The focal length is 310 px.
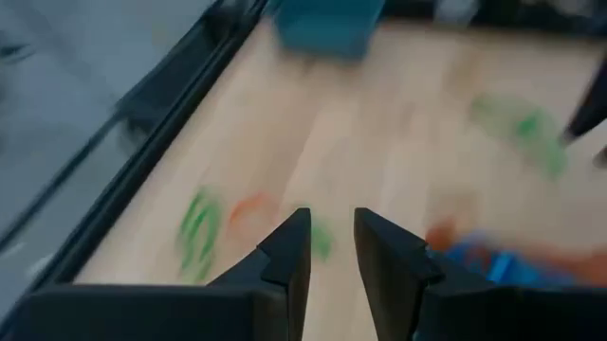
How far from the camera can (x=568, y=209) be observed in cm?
28.5

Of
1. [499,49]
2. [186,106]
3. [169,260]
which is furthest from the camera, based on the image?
[499,49]

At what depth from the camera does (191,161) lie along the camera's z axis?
13.89 inches

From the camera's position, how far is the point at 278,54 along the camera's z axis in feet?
1.488

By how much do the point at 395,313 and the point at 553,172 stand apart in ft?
1.083

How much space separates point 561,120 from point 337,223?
0.935ft

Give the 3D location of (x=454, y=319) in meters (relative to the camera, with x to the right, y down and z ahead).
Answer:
(0.024, 0.024, 0.049)

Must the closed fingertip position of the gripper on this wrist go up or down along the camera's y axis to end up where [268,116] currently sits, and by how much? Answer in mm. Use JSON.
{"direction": "up", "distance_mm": 91}

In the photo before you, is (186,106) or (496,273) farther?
(186,106)

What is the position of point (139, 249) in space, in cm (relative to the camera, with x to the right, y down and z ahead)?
(-16.1, 7.4, 29.6)

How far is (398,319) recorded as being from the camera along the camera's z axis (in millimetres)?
72

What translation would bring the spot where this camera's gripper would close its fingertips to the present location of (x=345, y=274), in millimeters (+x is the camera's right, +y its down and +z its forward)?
(25, 69, 159)

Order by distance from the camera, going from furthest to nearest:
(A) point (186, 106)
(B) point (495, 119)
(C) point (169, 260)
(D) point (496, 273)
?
(A) point (186, 106) > (B) point (495, 119) > (C) point (169, 260) > (D) point (496, 273)

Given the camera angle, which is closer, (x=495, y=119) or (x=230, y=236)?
(x=230, y=236)

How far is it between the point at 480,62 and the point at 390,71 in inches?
4.76

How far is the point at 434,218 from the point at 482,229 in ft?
0.138

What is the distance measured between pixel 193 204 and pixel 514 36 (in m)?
0.485

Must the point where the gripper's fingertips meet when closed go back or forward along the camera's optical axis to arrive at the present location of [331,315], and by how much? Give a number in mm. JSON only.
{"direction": "forward", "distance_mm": 141}

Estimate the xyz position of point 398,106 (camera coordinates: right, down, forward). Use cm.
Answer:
(11.4, -8.2, 37.6)

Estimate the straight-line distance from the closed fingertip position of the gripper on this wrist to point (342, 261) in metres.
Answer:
0.177

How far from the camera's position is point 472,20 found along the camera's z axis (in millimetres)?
449

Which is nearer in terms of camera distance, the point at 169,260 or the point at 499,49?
the point at 169,260

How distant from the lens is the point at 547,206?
28.9 cm

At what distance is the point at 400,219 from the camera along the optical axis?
29.3 cm

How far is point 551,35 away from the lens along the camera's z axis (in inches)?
16.78

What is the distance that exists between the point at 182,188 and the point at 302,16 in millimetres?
331

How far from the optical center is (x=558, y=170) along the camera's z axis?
309 mm
